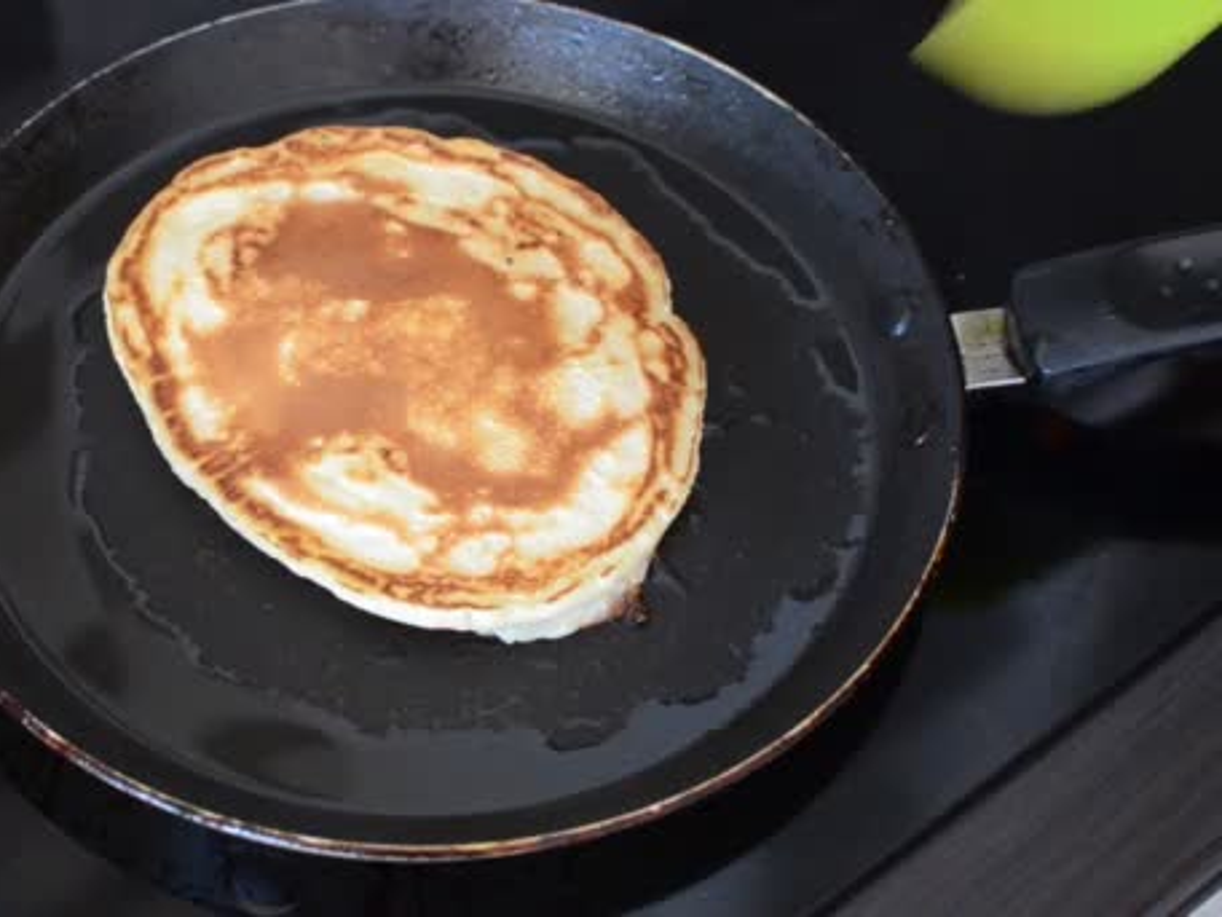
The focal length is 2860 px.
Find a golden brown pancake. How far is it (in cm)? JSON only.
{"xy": [416, 374], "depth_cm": 61.2}
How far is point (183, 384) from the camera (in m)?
0.61
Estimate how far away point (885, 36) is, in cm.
72.4
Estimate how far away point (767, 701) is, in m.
0.58
